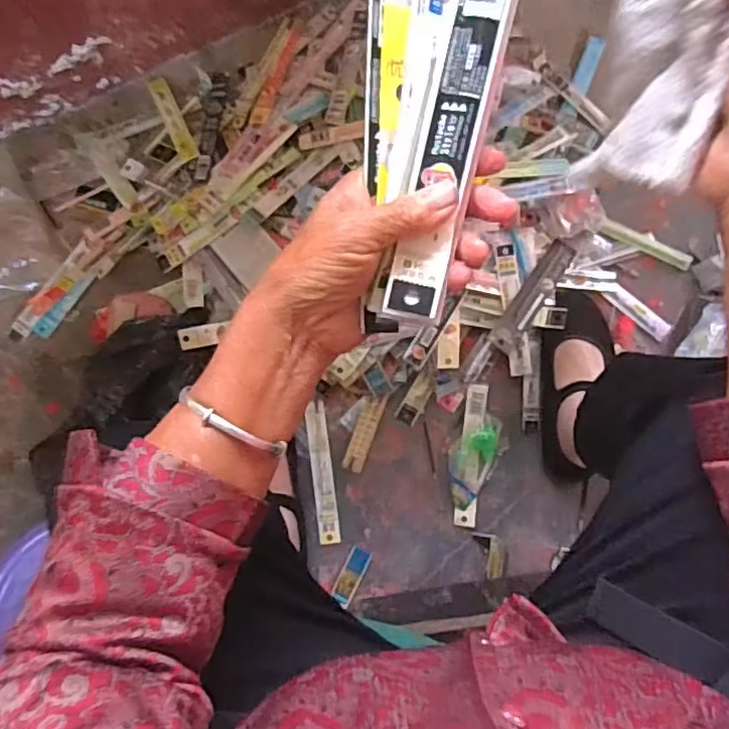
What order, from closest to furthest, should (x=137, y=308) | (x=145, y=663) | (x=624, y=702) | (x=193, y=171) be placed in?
(x=624, y=702) < (x=145, y=663) < (x=137, y=308) < (x=193, y=171)

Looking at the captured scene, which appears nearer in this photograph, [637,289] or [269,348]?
[269,348]

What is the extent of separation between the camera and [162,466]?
11.35 inches

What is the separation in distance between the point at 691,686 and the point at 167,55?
0.905 metres

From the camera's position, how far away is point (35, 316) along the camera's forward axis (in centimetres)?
83.0

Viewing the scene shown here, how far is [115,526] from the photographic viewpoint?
11.03 inches

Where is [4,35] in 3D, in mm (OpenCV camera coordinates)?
(-424, -388, 724)

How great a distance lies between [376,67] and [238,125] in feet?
1.970

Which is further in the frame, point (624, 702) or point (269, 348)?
point (269, 348)

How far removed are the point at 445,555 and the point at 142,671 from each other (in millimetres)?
555

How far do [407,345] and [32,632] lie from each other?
1.789ft

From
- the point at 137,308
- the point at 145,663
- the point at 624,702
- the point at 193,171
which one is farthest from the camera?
the point at 193,171

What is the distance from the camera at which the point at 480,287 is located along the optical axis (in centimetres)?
76.1

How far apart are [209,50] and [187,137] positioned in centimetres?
12.6

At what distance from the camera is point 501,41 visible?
0.933 ft

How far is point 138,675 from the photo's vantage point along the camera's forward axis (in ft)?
0.873

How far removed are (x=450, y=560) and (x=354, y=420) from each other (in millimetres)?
213

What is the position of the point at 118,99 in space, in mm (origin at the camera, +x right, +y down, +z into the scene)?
(-347, -374, 866)

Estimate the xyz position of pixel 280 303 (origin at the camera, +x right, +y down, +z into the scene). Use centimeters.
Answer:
(-4.1, -3.0, 29.8)

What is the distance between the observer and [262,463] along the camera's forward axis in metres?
0.316

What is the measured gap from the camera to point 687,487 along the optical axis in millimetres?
375

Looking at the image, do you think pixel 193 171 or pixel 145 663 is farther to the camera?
pixel 193 171

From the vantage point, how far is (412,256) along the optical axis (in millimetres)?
298
